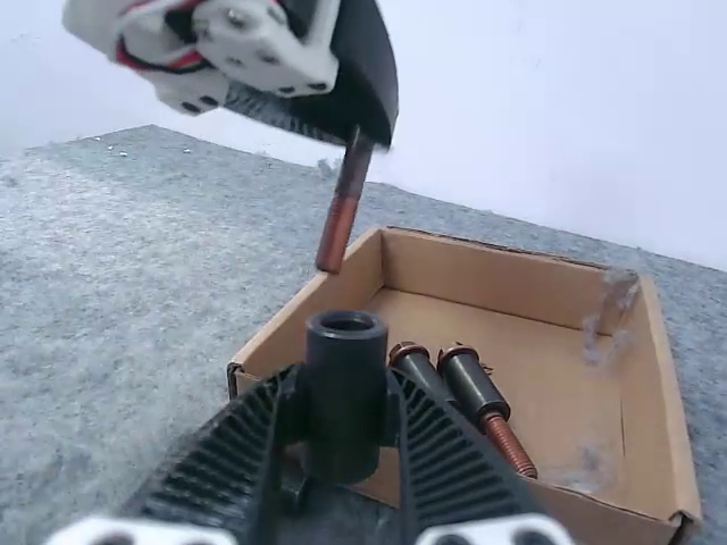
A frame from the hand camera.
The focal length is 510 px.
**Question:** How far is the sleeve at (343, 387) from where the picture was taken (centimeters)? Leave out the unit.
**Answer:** 11.4

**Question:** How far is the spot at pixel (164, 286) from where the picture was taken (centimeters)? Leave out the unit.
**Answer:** 33.7

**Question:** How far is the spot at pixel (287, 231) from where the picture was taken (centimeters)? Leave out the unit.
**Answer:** 42.7

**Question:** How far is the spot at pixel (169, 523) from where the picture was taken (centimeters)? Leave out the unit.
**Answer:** 7.6

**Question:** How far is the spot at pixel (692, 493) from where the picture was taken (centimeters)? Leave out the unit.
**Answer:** 16.1

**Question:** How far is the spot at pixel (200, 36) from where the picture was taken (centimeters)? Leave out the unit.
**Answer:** 11.0

